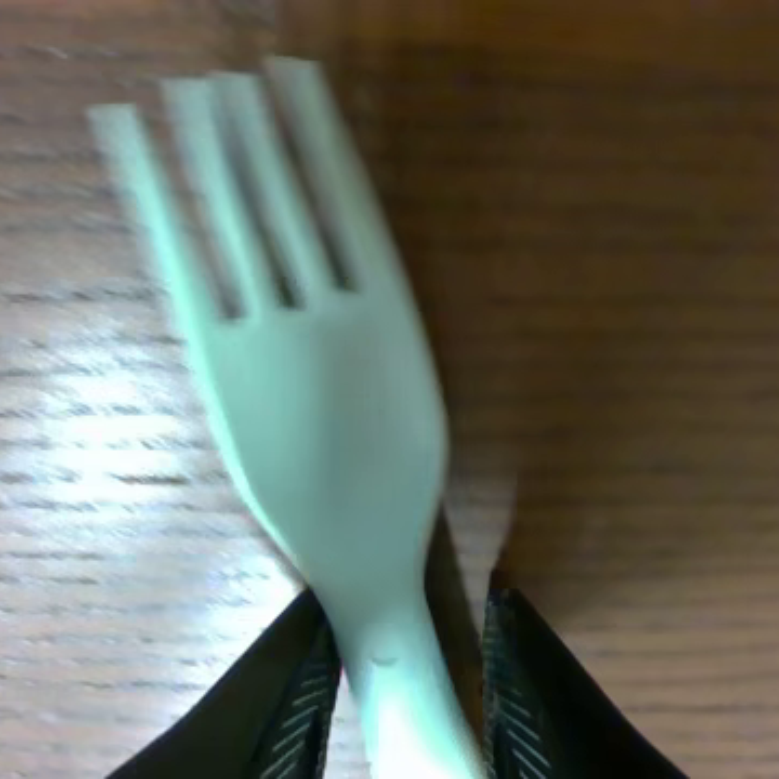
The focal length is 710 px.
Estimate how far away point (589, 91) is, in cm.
7.0
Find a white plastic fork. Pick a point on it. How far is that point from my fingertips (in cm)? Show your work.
Where the fingertips would meet: at (405, 644), depth ~ 9.5 cm
White plastic fork: at (314, 364), depth ~ 8.0 cm
Forward = object depth - fingertip depth = 8.0 - 9.5 = -1.5 cm
Right of the fingertips ~ -1.0 cm
Down from the fingertips ~ -3.7 cm
Distance = sqrt(forward**2 + right**2 + down**2) = sqrt((-1.5)**2 + (-1.0)**2 + (-3.7)**2) = 4.1 cm
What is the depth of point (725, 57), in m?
0.069
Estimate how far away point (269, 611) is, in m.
0.096
